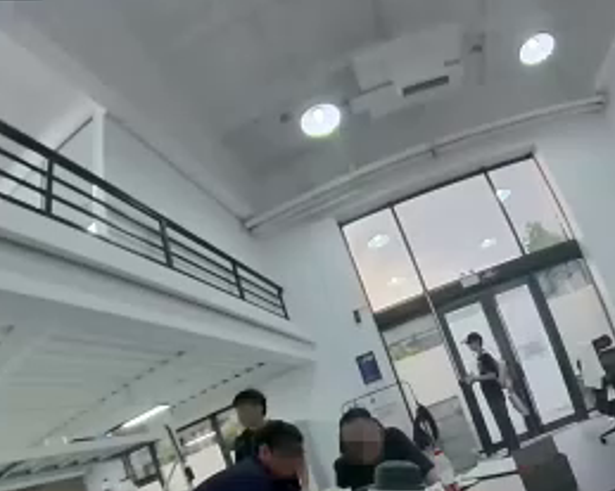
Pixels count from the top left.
Is the point at [544, 347] or the point at [590, 112] the nearer one? Answer in a sentence.
The point at [544, 347] is nearer the lens.

How far off is the point at [179, 290] from whoever took this picture (meters)? Tell me briefly.
Looks like 3.19 meters.

In this image, which is closer: the point at [119, 402] or the point at [286, 392]? Answer in a sentence.
The point at [119, 402] is nearer.

The point at [585, 91] is less than 10 meters from camera, true? Yes or no?
Yes.

I want to know how far the point at [457, 354] is from the camera. Answer in meters. Tell me briefly.
Somewhere near 5.13 meters.

need distance the point at [179, 290] to the point at [544, 347]
Answer in meters. Tell me briefly.
Roughly 5.18 meters in a straight line.

